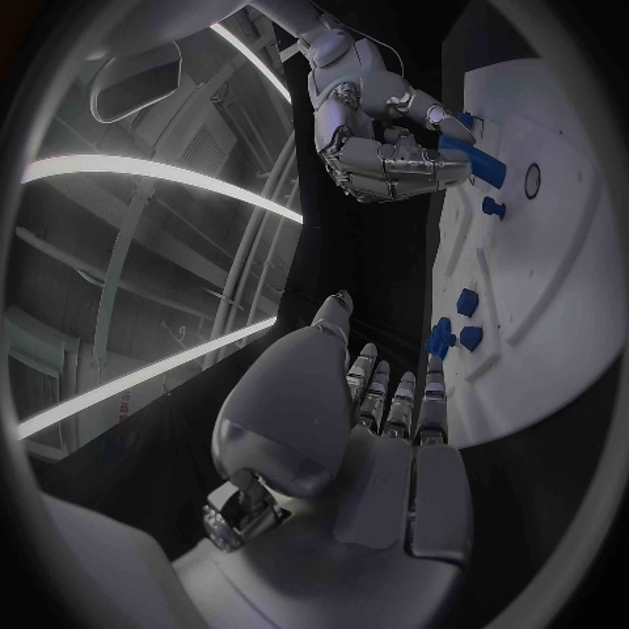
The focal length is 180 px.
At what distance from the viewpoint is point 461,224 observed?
16.5 cm

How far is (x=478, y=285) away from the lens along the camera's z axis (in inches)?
4.59

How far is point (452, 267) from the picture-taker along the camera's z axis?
0.675ft
